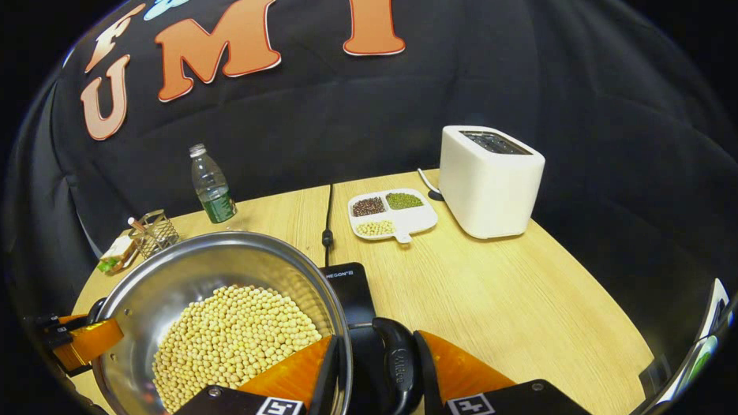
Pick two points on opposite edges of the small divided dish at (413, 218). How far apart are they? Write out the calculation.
Real size ≈ 16.4 cm
Edge pixels: (350, 224), (434, 210)
Size in pixels = √((434 − 350)² + (224 − 210)²) = 85 px
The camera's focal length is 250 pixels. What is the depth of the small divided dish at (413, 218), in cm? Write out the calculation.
Depth = focal length × real size ÷ size in pixels = 250 × 16.4 ÷ 85 = 48.2 cm
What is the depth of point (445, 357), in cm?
10.5
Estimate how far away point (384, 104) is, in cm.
61.2
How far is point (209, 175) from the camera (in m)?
0.391
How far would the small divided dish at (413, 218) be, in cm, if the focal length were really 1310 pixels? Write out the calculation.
Depth = focal length × real size ÷ size in pixels = 1310 × 16.4 ÷ 85 = 252.8 cm
